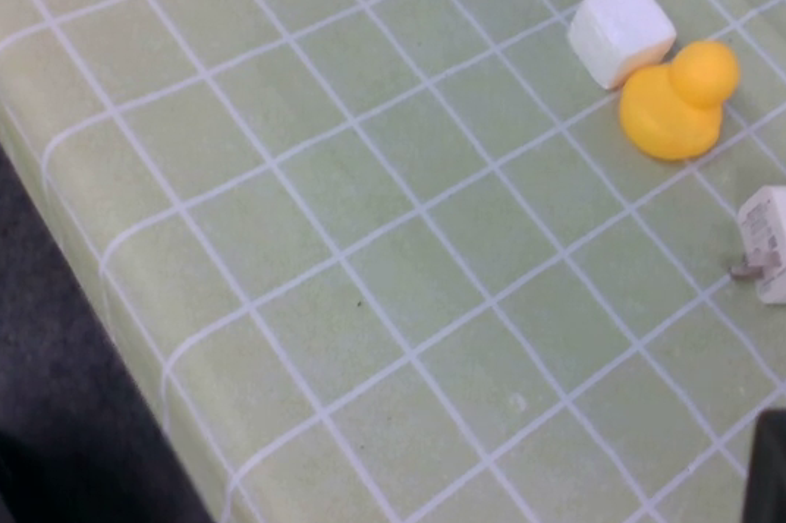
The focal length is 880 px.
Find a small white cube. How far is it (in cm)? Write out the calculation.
Location: (622, 32)
Edges: (579, 58), (659, 6)
Apparent size = √((659 − 579)² + (58 − 6)²) = 95 px
Actual size ≈ 4.4 cm
Distance = focal length × actual size ÷ apparent size = 880 × 4.4 ÷ 95 = 40.8 cm
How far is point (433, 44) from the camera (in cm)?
41.2
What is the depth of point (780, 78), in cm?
45.6
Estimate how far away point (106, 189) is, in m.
0.34
